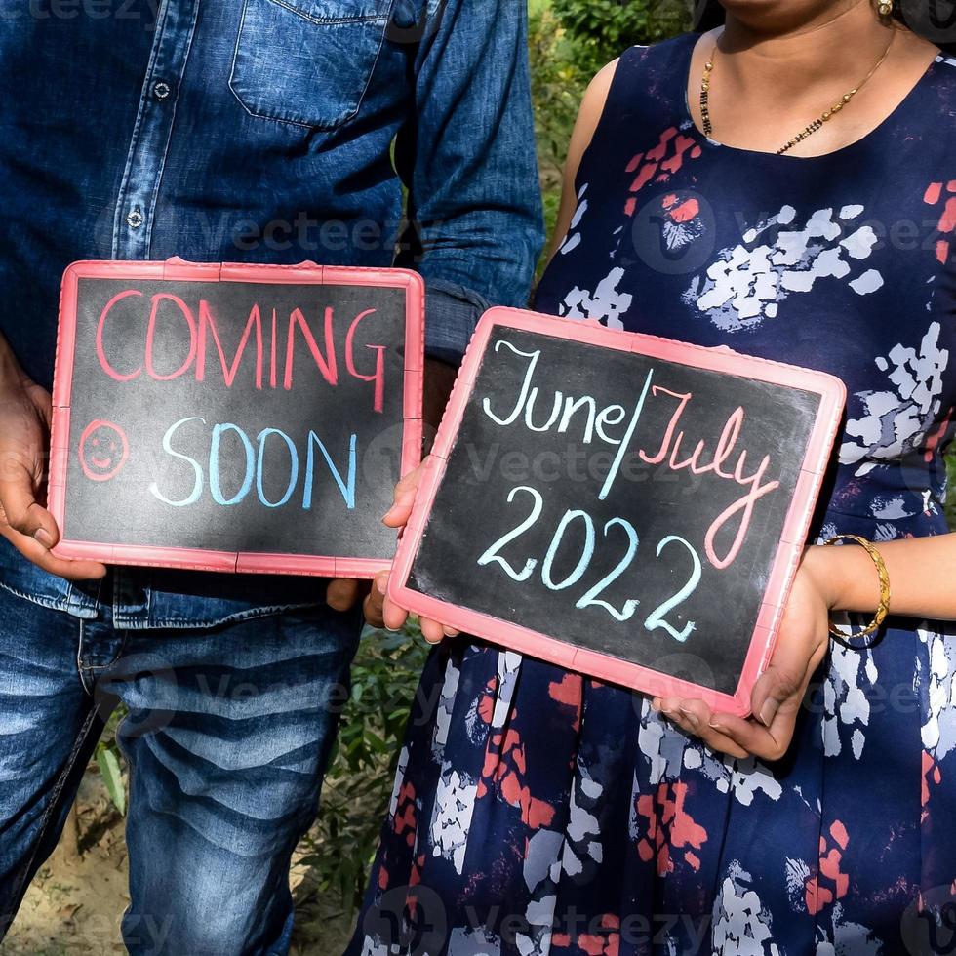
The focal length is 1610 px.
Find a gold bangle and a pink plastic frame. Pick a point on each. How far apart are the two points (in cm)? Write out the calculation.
Gold bangle: pixel (883, 587), depth ≈ 108.7 cm
Pink plastic frame: pixel (587, 656), depth ≈ 107.2 cm
Difference across the image ≈ 20.5 cm
Depth difference = 108.7 - 107.2 = 1.5 cm
Total distance = sqrt(difference across the image^2 + depth difference^2) = sqrt(20.5^2 + 1.5^2) = 20.6 cm
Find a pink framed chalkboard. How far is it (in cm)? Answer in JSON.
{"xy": [619, 504], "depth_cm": 108.2}
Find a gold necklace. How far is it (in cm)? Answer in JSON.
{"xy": [810, 126], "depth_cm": 116.8}
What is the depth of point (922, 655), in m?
1.13
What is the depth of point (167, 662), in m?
1.24
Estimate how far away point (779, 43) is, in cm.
116.7
